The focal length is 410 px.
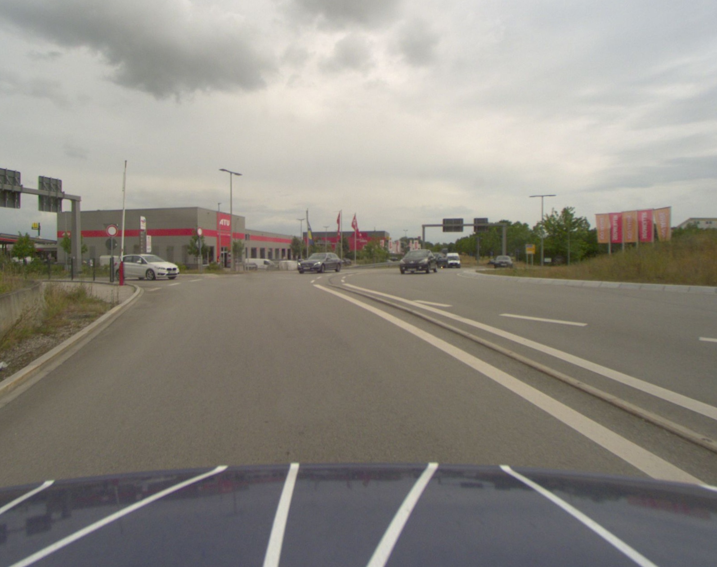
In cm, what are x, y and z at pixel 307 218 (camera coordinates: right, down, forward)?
(-633, -761, 4687)

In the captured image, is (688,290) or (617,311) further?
(688,290)

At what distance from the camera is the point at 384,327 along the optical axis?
862 centimetres

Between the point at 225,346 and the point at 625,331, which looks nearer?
the point at 225,346

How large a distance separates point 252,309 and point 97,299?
655 cm

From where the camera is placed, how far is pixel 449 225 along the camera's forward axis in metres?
65.8

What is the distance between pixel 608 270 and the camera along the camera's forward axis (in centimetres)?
2016

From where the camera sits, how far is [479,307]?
11249 millimetres

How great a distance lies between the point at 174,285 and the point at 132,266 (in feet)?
19.9

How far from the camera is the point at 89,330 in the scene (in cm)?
760

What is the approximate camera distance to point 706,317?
32.4 feet

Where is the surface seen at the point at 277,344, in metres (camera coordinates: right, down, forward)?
(-1.47, 1.05, 6.99)

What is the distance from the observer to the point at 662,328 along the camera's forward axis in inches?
342

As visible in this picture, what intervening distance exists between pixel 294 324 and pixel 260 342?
1.60 m

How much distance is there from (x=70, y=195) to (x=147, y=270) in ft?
62.1

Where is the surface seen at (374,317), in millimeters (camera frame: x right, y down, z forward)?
(244, 776, 9598)

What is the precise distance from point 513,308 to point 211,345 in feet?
24.8

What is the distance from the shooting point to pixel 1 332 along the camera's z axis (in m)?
5.69

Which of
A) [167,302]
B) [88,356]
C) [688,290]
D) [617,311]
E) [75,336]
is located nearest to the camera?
[88,356]

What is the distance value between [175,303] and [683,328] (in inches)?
478

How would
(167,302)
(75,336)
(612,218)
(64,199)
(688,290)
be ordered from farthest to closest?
(612,218), (64,199), (688,290), (167,302), (75,336)

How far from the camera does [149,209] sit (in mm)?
55897
